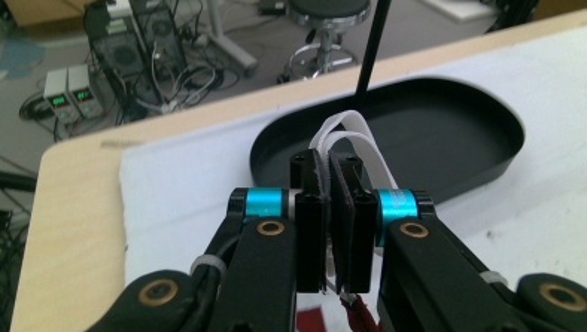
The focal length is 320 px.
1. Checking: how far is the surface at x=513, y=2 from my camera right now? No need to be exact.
128 cm
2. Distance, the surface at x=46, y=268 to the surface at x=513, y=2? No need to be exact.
165 cm
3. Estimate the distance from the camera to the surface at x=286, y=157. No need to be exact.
36 cm
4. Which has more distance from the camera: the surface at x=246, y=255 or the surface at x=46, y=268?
the surface at x=46, y=268
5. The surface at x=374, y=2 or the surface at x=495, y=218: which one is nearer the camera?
the surface at x=495, y=218
